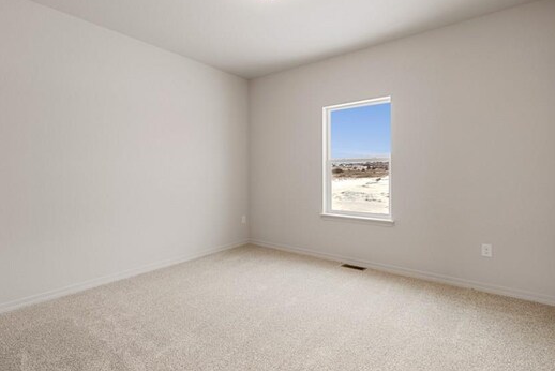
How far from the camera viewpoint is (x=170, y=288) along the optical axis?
2.94 m

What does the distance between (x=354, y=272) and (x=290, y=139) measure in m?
1.86

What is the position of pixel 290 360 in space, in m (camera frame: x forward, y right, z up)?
(1.86, 0.07, -1.00)

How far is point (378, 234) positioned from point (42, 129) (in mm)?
3432

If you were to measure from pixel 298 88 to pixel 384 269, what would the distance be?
96.5 inches

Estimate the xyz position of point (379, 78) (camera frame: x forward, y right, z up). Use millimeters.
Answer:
(3583, 1105, 1165)

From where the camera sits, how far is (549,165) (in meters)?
2.75

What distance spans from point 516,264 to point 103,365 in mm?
3234

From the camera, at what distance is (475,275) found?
3093 millimetres

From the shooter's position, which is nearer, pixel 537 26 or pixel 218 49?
pixel 537 26

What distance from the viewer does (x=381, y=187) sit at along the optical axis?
12.4ft

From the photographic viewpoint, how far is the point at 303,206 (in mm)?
4256

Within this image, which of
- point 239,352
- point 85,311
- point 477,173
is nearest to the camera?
point 239,352

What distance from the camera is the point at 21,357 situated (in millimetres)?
1786

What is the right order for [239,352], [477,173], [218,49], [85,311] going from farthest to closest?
[218,49], [477,173], [85,311], [239,352]

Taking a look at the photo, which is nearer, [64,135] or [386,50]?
[64,135]

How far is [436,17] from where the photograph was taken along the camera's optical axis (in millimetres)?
3002

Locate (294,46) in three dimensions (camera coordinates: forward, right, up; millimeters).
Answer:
(3575, 176, 1542)

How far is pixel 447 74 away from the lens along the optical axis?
317cm

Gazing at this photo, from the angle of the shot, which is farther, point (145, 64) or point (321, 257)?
point (321, 257)

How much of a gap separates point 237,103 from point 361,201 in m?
2.20

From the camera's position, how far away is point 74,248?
2.84 m

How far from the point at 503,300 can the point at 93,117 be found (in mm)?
3956
